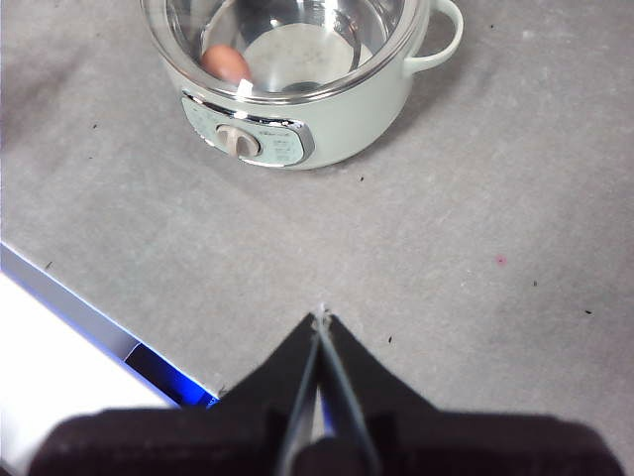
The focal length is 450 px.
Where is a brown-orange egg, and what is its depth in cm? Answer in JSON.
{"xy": [223, 61], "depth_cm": 40.9}
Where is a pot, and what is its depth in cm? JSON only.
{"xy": [333, 63], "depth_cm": 47.2}
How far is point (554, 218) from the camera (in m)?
0.444
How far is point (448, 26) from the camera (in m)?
0.513
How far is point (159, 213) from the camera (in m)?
0.460
